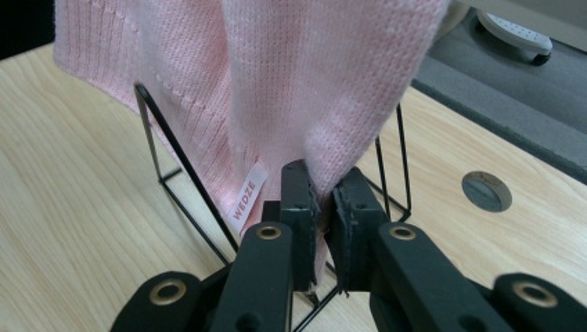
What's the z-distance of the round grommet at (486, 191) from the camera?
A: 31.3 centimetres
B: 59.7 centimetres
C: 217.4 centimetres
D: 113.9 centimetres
A
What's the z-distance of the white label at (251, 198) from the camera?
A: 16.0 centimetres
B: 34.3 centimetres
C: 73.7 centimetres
A
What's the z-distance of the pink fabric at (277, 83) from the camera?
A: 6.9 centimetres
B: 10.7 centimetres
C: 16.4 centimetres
B
